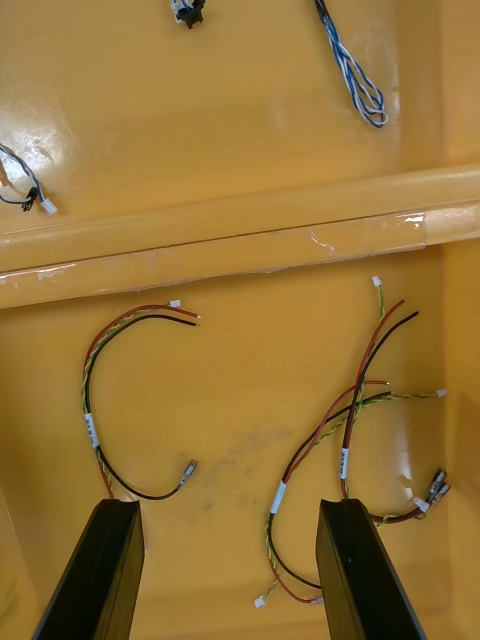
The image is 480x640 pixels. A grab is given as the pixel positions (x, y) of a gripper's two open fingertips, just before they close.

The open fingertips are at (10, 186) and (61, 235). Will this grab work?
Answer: Yes

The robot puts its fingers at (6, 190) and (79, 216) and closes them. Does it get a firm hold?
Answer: Yes

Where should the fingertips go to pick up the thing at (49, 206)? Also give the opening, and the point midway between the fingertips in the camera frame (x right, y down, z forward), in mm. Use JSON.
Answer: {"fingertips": [[18, 224], [63, 184]], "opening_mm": 36, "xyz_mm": [-108, -65, 221]}

